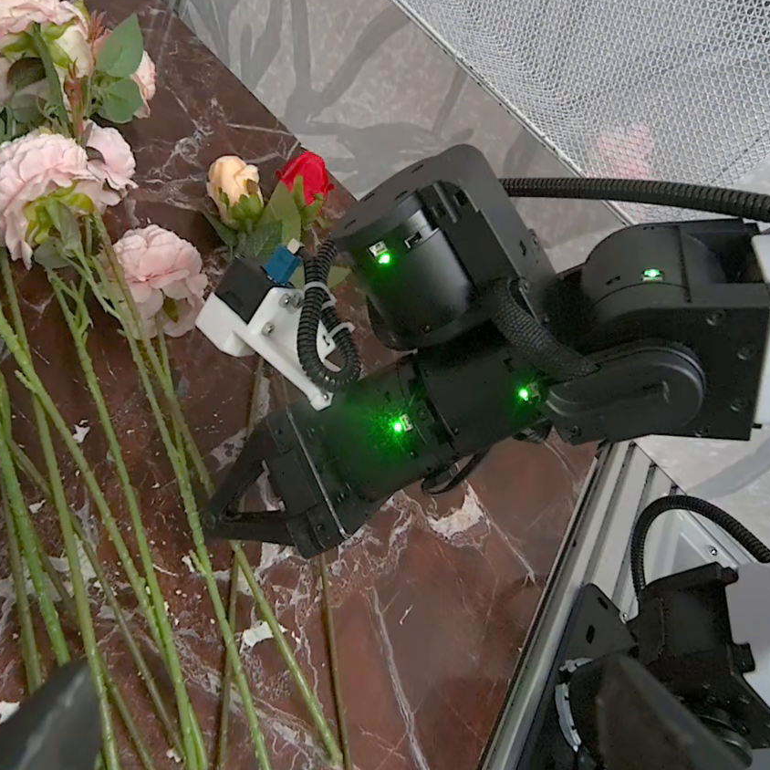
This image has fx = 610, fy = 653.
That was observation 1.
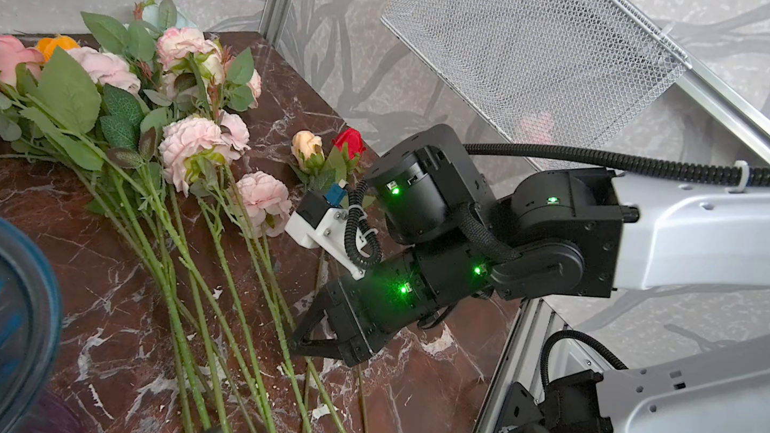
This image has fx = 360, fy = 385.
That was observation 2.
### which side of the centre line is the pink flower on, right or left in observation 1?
left

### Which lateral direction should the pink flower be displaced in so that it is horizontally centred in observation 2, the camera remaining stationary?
right

